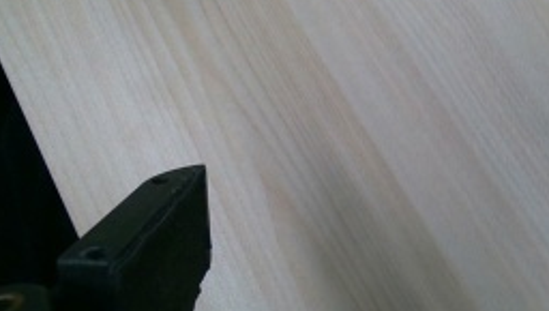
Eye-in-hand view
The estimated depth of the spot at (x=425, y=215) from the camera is 15.2 centimetres.
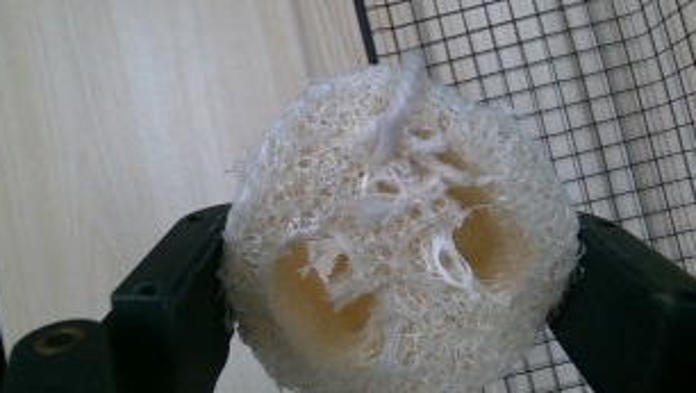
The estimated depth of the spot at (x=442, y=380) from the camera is 7.2 centimetres.
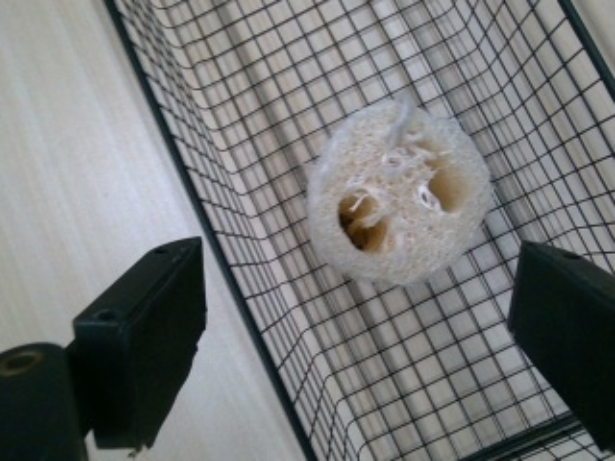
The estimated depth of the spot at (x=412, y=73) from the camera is 22.2 centimetres.
